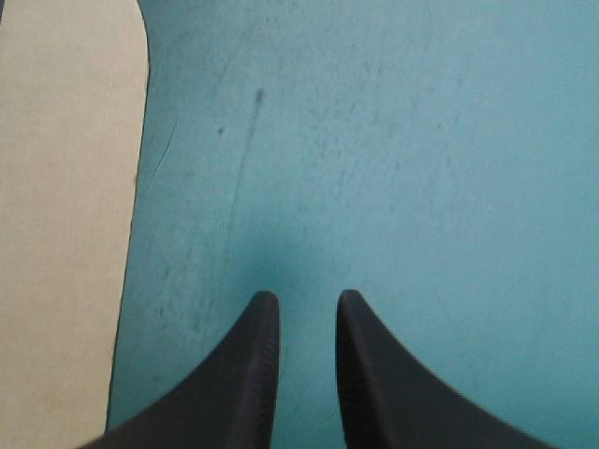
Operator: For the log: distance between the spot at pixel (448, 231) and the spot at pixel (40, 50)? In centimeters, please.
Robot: 31.0 cm.
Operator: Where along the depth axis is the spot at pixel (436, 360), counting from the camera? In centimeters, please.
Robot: 32.3 cm.
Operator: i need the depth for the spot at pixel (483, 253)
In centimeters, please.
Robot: 33.4 cm.
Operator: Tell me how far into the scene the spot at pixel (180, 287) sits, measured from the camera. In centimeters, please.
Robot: 31.2 cm.
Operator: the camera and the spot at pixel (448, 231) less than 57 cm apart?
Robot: Yep.
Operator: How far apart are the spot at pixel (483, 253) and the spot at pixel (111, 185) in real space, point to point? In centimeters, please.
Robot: 26.4 cm.
